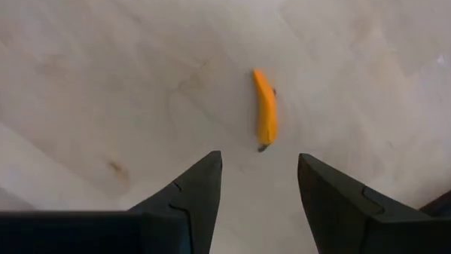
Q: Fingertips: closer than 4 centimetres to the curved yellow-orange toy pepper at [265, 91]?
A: No.
